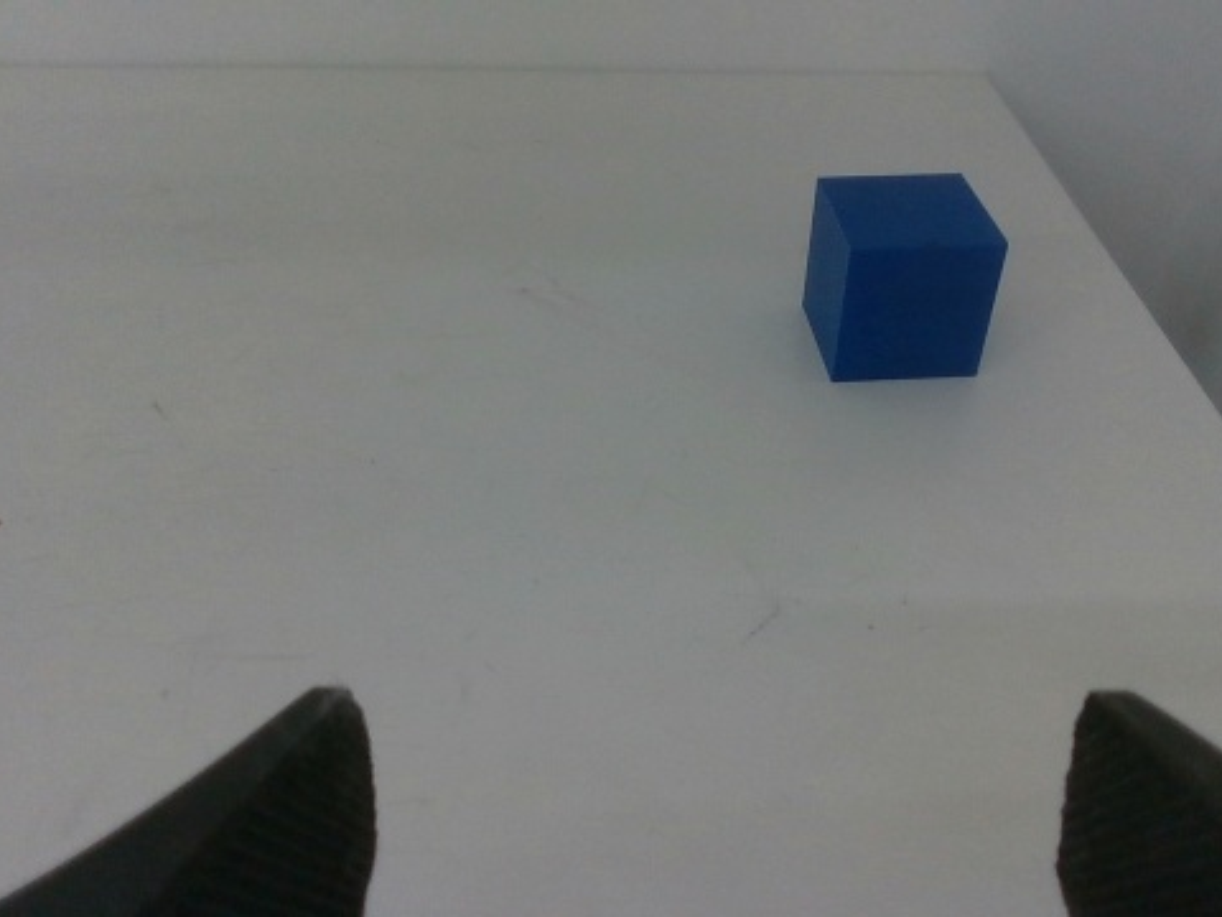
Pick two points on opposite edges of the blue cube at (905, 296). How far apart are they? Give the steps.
Actual span ≈ 6.7 cm
Edge pixels: (905, 177), (905, 378)
Apparent span = 378 - 177 = 201 px
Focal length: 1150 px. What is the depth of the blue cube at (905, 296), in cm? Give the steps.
Depth = focal length · actual span / apparent span = 1150 · 6.7 / 201 = 38.3 cm
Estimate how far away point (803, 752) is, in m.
0.27
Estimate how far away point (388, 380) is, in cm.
38.3
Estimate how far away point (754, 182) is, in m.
0.51
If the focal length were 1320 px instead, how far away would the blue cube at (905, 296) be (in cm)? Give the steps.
Depth = focal length · actual span / apparent span = 1320 · 6.7 / 201 = 44.0 cm
